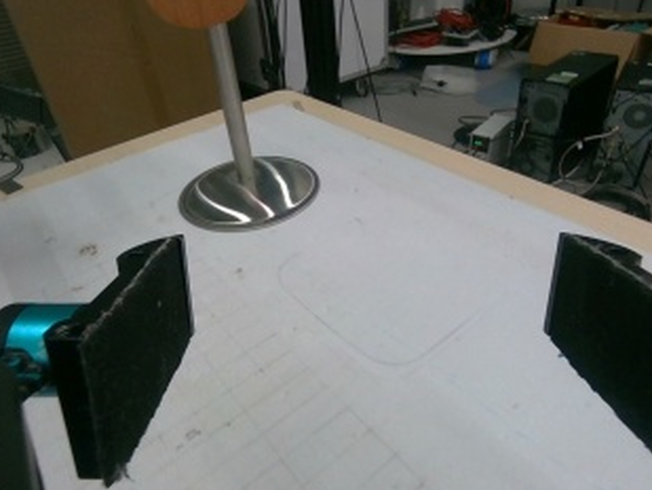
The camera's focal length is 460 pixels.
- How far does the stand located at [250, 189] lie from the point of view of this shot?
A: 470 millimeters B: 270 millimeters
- A
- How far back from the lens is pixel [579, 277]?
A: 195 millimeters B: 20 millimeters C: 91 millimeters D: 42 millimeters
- C
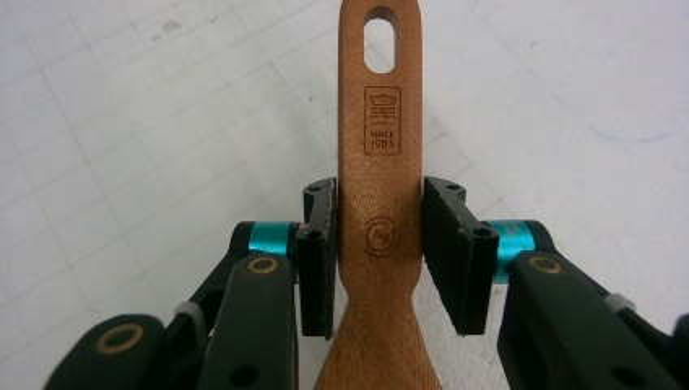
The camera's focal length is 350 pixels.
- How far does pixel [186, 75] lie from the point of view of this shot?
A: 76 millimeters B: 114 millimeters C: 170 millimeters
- C
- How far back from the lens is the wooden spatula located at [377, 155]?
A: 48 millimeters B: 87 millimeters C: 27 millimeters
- B
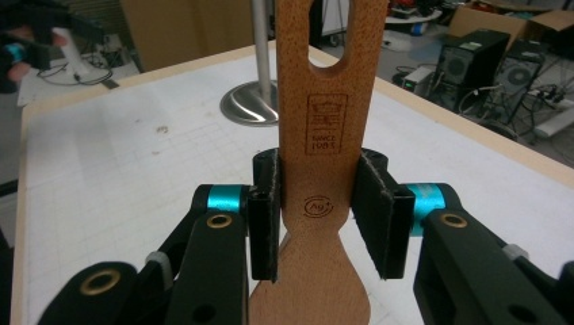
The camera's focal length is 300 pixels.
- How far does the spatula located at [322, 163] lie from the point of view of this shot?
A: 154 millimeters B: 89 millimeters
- B
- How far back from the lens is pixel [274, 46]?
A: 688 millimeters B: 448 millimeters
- A
